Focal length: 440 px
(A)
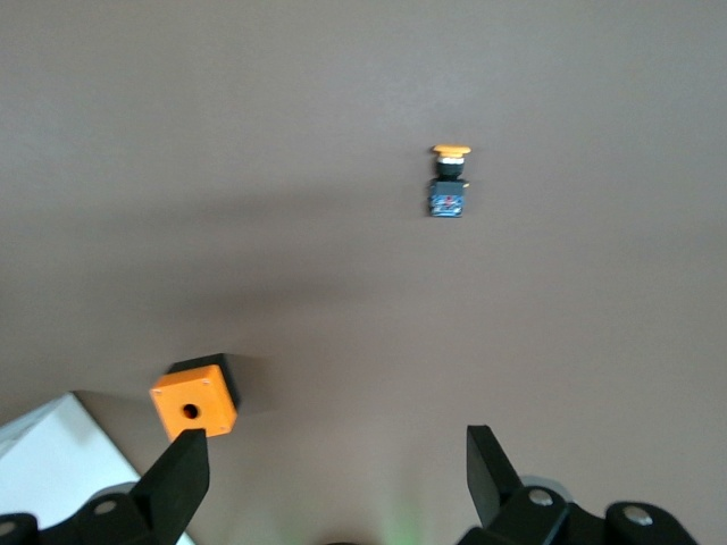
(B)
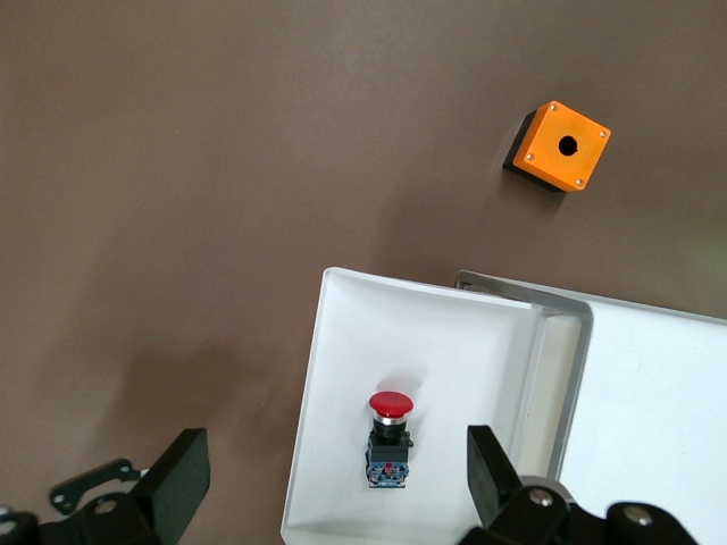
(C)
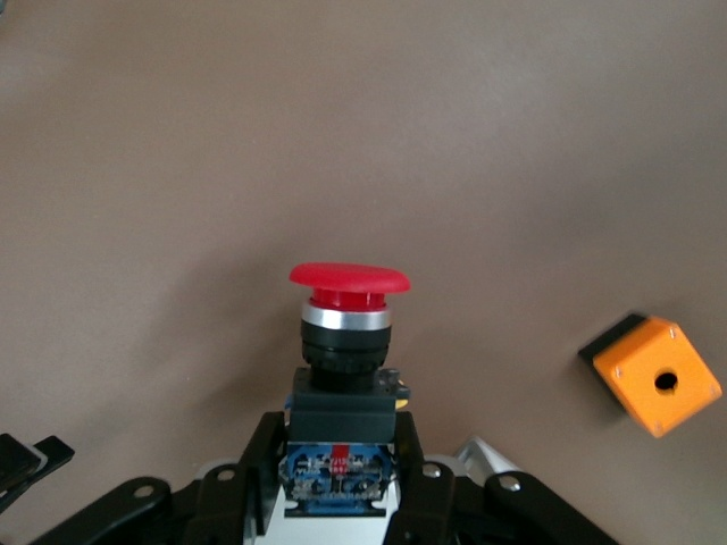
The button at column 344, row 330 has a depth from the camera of thirteen centimetres.
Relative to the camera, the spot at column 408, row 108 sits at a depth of forty-two centimetres.
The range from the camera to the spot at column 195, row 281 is forty-four centimetres.
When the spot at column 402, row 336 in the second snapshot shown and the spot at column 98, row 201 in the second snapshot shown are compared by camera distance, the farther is the spot at column 98, row 201 in the second snapshot shown.
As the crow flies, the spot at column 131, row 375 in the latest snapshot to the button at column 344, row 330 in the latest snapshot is forty-one centimetres.
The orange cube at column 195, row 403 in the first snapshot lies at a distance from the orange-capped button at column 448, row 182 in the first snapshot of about thirty-eight centimetres.
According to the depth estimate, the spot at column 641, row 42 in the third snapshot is forty-one centimetres from the camera.
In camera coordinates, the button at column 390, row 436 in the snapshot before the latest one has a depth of thirty-eight centimetres.
